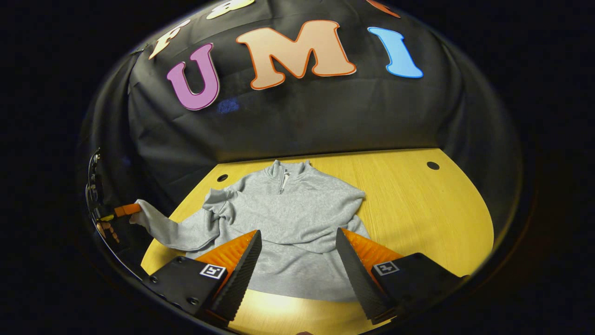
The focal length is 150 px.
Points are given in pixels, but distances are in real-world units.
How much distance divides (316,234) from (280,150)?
433 millimetres

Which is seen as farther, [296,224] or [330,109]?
[330,109]

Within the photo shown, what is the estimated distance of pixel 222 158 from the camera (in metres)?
0.670

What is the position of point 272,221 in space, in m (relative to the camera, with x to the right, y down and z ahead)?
(-0.067, 0.143, 0.355)

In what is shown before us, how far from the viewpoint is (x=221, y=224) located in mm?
354

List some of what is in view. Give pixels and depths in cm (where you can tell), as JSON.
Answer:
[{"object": "sleeve", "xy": [172, 227]}, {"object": "yellow wooden table", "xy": [419, 209], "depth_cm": 28.3}, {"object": "grey zip-neck sweatshirt", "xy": [287, 218], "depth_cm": 35.4}]

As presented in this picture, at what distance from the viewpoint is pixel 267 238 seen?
0.305 meters

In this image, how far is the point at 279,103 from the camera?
48.2 cm

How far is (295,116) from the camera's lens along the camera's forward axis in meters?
0.513

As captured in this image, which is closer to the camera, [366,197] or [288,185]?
[366,197]

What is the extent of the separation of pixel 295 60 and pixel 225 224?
627 mm

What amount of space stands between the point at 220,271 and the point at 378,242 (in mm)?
306

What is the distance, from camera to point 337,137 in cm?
54.4

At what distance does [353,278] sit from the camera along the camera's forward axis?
0.252ft

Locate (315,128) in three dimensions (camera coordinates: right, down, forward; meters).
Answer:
(0.063, -0.182, 0.533)

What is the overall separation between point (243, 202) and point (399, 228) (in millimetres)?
440

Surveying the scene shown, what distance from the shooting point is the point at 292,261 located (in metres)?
0.246

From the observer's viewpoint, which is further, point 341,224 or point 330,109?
point 330,109
